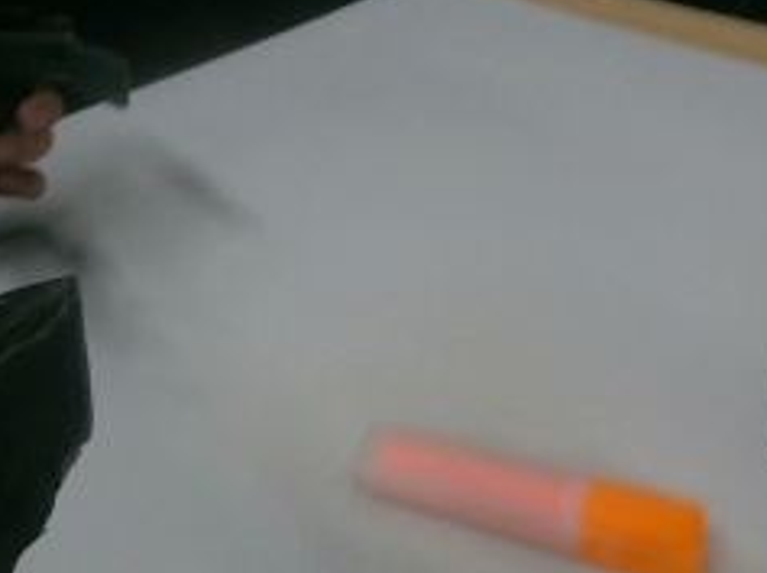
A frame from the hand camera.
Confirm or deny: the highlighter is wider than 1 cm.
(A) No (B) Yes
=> (B) Yes
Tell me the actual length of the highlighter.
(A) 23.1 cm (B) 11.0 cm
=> (B) 11.0 cm
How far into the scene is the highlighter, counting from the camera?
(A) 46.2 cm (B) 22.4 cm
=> (B) 22.4 cm
